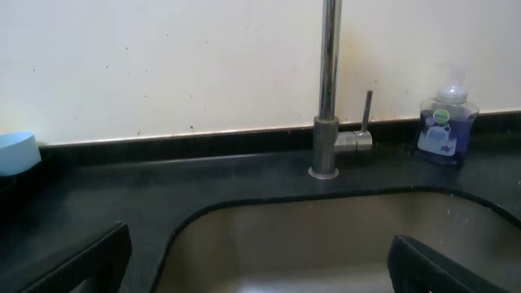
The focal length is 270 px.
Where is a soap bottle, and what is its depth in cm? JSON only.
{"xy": [448, 114], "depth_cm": 42.6}
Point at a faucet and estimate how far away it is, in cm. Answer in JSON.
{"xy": [331, 142], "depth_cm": 41.4}
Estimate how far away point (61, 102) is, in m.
0.46
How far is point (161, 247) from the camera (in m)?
0.32
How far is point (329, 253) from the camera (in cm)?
44.0
